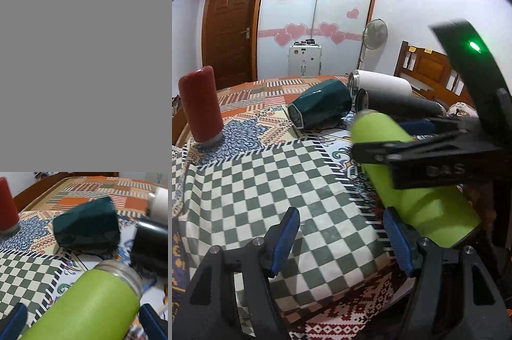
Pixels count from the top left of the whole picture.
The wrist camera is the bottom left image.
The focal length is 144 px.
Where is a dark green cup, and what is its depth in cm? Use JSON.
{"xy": [89, 227], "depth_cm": 17.3}
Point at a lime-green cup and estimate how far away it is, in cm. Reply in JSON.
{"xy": [72, 335], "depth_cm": 7.6}
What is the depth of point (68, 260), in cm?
20.7
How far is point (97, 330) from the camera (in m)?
0.082
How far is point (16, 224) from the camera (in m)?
0.273
